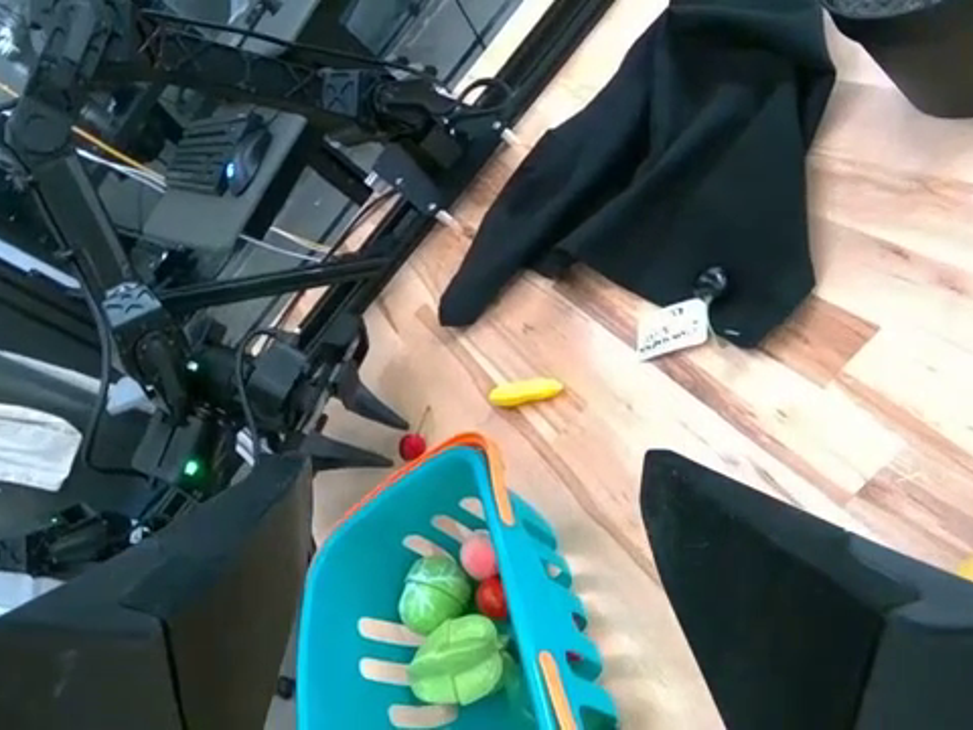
Which side of the frame, left or right, is free of the small white tag at column 678, row 325?
left
Is the small white tag at column 678, row 325 neither left of the centre nor in the exact middle of the photo?
yes
Suppose a robot must pull the black cloth at column 655, row 193, not push it, so it lines up with the image centre. Which side of the black cloth at column 655, row 193 should the gripper hold, left or right?
left
